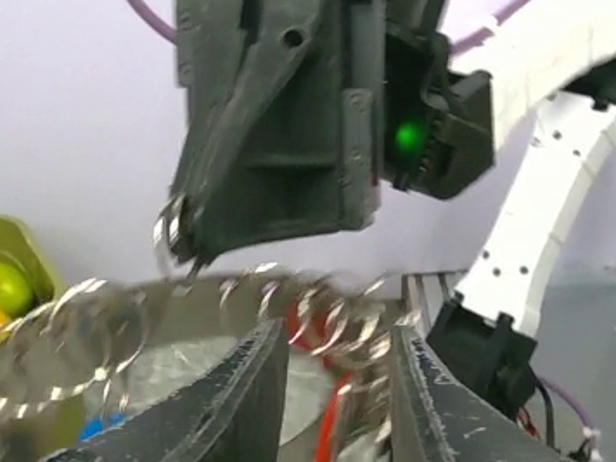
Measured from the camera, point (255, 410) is 10.6 centimetres away.
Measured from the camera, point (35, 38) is 74.9 centimetres away.
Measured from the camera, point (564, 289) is 81.4 centimetres away.
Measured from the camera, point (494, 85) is 38.0 centimetres away.
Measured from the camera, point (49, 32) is 74.5 centimetres away.
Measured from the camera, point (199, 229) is 17.1 centimetres away.
